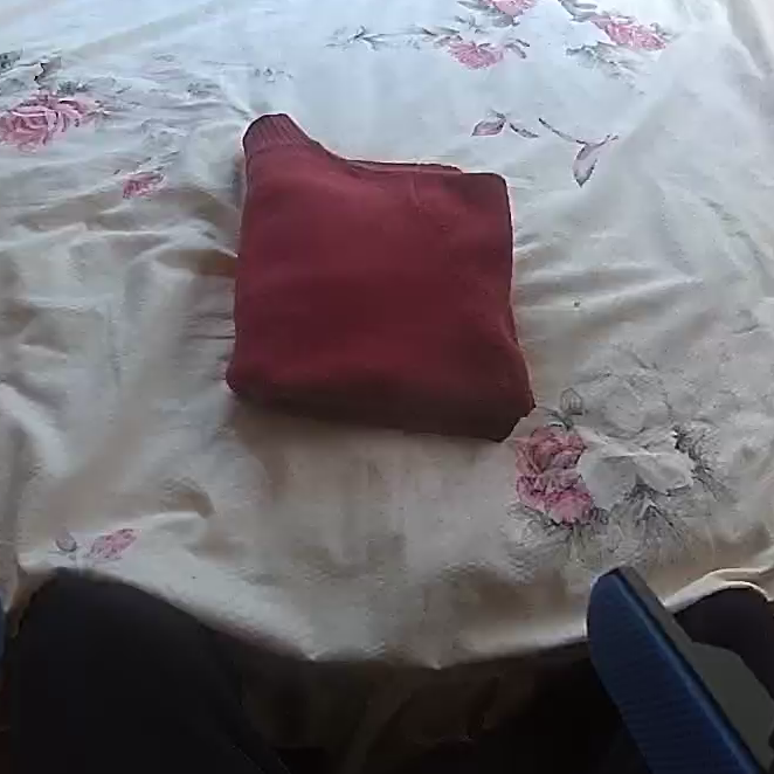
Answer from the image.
the depth at the dark red garment at (380, 292)?

0.550 m

